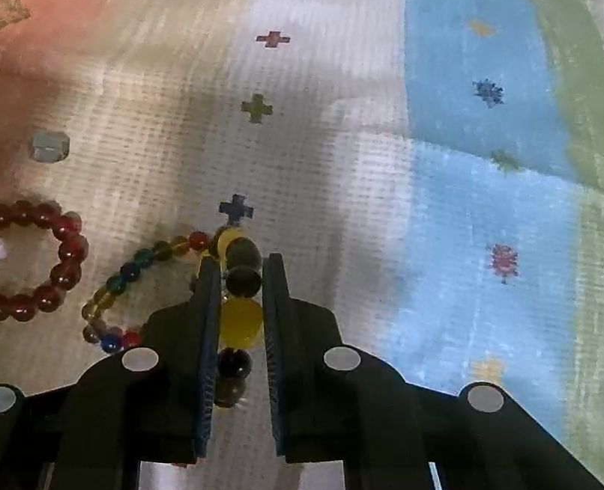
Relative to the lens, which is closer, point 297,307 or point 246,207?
point 297,307

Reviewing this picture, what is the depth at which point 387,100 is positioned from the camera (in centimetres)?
24.8

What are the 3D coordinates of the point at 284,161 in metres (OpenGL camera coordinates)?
(-0.009, 0.042, -0.228)

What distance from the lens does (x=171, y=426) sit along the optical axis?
0.229 ft

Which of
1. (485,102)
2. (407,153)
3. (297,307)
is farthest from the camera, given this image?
(485,102)

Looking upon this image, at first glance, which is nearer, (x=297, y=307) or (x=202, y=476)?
(x=297, y=307)

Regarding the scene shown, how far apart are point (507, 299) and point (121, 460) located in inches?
8.20

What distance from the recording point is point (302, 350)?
0.289 feet

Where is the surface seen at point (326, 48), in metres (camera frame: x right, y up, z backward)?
(0.016, 0.116, -0.257)

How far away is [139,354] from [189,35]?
224 mm

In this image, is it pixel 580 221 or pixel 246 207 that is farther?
pixel 580 221

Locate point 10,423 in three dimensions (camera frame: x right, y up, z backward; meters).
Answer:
(-0.044, -0.031, -0.059)

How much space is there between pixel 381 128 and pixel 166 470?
0.649 feet

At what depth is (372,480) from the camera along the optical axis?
0.189ft

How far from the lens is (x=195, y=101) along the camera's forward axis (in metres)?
0.232

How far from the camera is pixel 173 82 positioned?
0.234 metres

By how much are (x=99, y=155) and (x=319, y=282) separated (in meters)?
0.128

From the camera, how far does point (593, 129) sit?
0.273 m

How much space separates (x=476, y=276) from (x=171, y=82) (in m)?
0.191

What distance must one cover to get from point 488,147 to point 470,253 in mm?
67

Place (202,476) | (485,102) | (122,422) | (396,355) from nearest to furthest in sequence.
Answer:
(122,422), (202,476), (396,355), (485,102)

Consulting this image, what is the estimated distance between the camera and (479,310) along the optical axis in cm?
21.7

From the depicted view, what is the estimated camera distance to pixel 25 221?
19.8 centimetres
